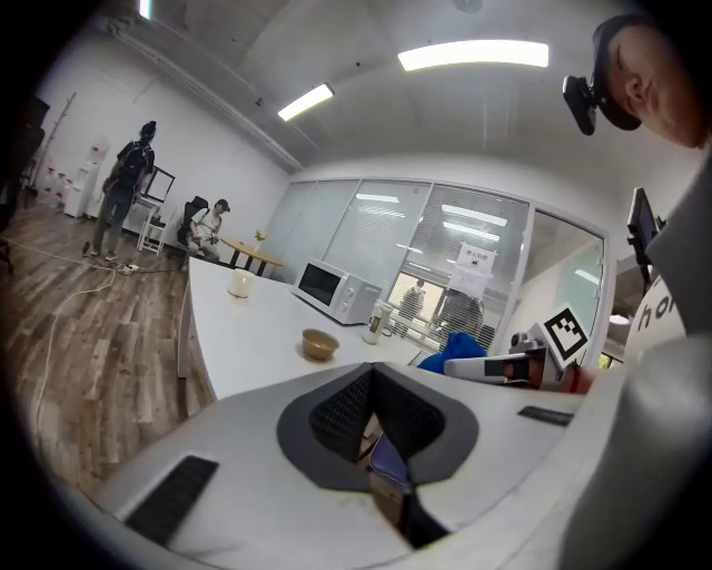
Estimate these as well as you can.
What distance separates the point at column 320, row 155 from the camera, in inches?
125.3 in
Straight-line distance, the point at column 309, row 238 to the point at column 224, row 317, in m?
2.310 m
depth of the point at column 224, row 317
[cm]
38.5 cm
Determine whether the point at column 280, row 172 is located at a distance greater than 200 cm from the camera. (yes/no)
Yes
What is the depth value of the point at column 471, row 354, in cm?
19.2 cm
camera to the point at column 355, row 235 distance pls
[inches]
83.6 in
